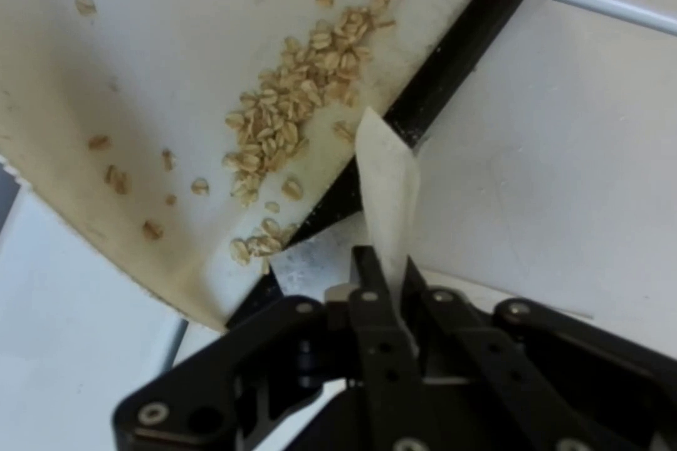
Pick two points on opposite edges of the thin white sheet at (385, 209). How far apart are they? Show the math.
True size ~ 1.7 cm
Endpoints: (364, 212), (415, 206)
Size in pixels = sqrt((415 - 364)**2 + (212 - 206)**2) = 51 px
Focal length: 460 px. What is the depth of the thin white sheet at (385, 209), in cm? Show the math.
Distance = focal length * true size / size in pixels = 460 * 1.7 / 51 = 15.3 cm
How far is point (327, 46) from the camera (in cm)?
18.9
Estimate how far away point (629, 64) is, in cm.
18.9
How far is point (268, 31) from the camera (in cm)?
19.5
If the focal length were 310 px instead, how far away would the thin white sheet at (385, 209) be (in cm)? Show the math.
Distance = focal length * true size / size in pixels = 310 * 1.7 / 51 = 10.3 cm
